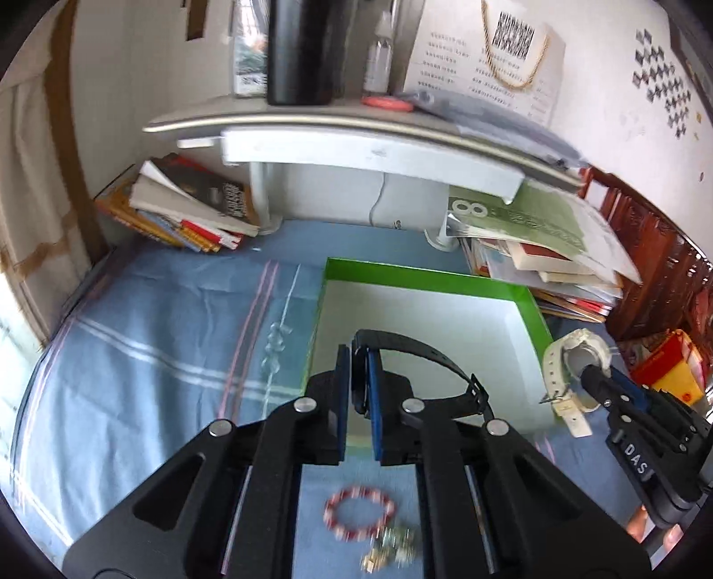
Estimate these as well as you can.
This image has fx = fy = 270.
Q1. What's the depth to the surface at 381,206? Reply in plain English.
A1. Measured from the camera, the surface at 381,206 is 534 mm away.

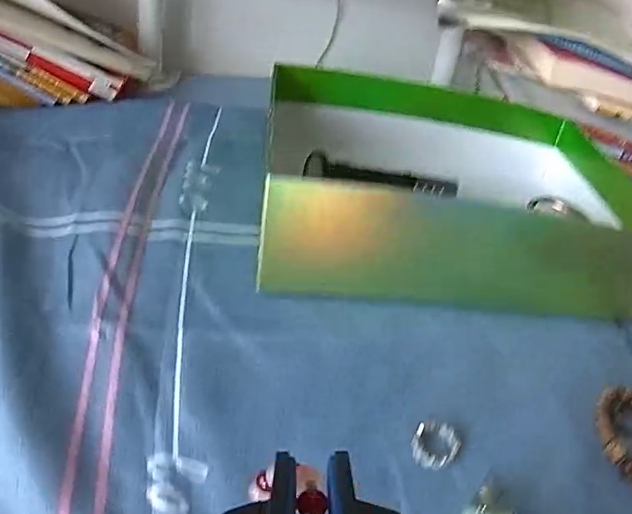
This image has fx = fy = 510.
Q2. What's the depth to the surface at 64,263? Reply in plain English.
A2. Measured from the camera, the surface at 64,263 is 286 mm away.

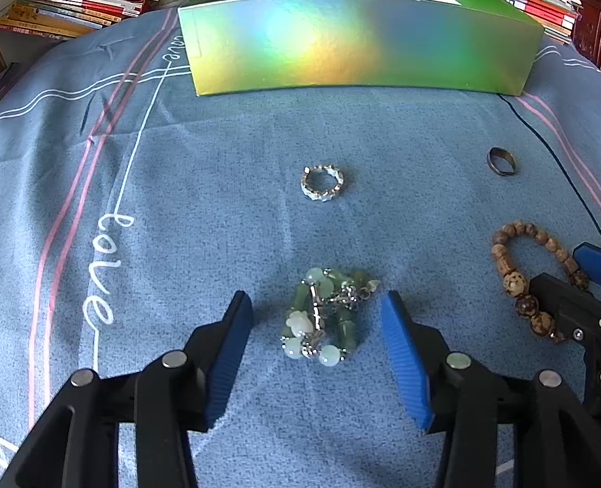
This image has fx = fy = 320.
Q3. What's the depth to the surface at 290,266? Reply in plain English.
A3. Measured from the camera, the surface at 290,266 is 142 mm away.

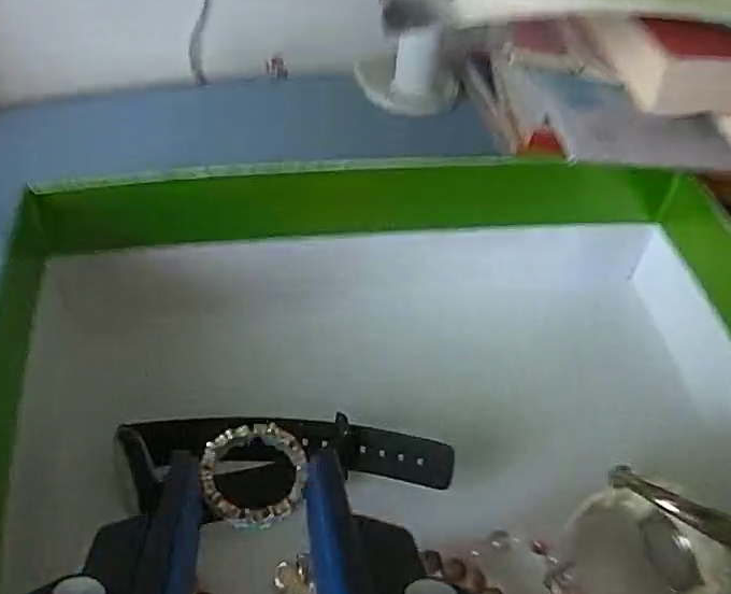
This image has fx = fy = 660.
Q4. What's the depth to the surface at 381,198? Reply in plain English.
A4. Measured from the camera, the surface at 381,198 is 248 mm away.

